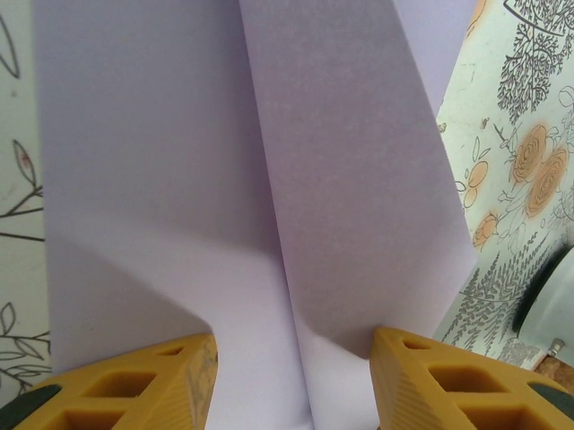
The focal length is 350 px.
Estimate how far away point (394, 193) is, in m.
0.084
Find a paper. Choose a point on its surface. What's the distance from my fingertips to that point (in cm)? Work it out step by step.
Where the fingertips would meet: pixel (290, 346), depth: about 9.3 cm
Paper: pixel (379, 253), depth: about 9.0 cm
Forward = object depth - fingertip depth = 9.0 - 9.3 = -0.3 cm
Right of the fingertips: about 2.3 cm
Down from the fingertips: about -2.5 cm
Total distance = sqrt(forward^2 + right^2 + down^2) = sqrt((-0.3)^2 + 2.3^2 + (-2.5)^2) = 3.4 cm
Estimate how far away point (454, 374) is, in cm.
7.1
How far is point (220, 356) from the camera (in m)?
0.096
